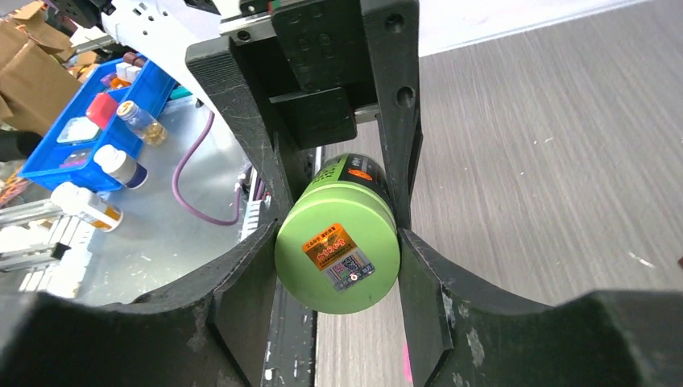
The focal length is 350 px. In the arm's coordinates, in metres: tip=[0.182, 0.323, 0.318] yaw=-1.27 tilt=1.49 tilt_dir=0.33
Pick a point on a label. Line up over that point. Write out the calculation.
Label: at (340, 260)
Spot straight below the gripper: (412, 358)
Gap right in the picture ≈ 0.004 m
Gap up in the picture ≈ -0.016 m (measured parallel to the ground, though from here the point appears above the landing spot)
Picture right, in the arm's axes = (cos(yaw), sin(yaw)) = (cos(-1.27), sin(-1.27)) = (0.296, -0.955)
Picture up, in the arm's axes = (-sin(yaw), cos(yaw)) = (0.955, 0.296)
Move = gap right × picture right + gap up × picture up = 0.004 × (0.296, -0.955) + (-0.016) × (0.955, 0.296) = (-0.014, -0.009) m
Goal = tip + move = (0.182, 0.323) + (-0.014, -0.009) = (0.168, 0.314) m
Length of the move = √((-0.014)² + (-0.009)²) = 0.017 m
Lined up already (within 0.02 m)? 0.017 < 0.02, so yes
